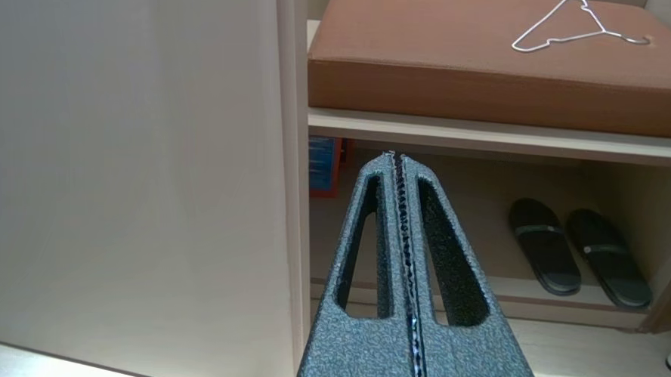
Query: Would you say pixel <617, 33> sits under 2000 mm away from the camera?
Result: yes
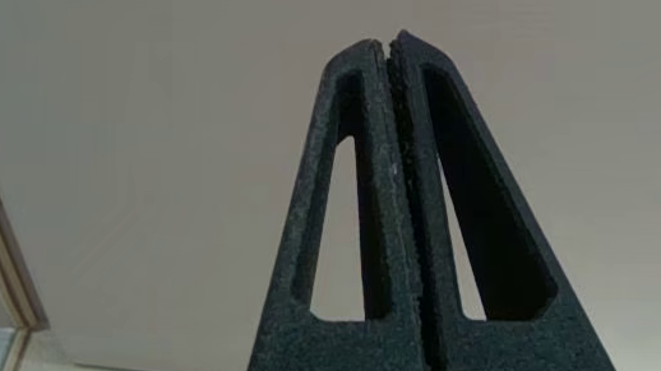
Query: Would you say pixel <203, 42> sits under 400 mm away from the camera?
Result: no
